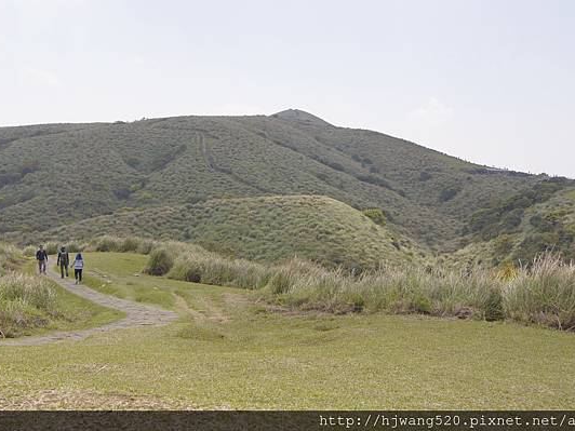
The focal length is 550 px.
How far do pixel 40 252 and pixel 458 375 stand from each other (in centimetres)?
2116

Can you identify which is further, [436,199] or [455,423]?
[436,199]

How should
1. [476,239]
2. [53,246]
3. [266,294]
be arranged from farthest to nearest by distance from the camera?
[476,239], [53,246], [266,294]

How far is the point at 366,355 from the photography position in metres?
7.58

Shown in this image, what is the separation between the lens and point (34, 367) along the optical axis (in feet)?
21.3

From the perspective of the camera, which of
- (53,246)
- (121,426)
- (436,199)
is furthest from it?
(436,199)

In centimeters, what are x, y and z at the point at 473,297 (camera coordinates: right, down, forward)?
(401, 177, 1173)

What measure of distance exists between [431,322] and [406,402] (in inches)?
241

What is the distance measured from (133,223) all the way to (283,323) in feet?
121

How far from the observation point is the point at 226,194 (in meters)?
57.5

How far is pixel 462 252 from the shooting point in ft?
149

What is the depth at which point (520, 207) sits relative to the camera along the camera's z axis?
169 ft

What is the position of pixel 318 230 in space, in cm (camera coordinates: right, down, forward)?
(230, 113, 4082)

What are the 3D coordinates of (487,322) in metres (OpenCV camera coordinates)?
(3.91, 2.09, 10.63)

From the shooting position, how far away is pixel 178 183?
61.3 metres

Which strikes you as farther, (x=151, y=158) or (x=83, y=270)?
(x=151, y=158)

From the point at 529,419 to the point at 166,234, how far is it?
41.6 m

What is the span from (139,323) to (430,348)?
7.47m

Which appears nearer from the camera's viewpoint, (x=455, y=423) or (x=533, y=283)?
(x=455, y=423)

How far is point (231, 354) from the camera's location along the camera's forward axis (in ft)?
26.2

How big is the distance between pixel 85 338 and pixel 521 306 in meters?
8.47

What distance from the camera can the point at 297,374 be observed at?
20.4 feet

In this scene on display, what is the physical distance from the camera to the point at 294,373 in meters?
6.29
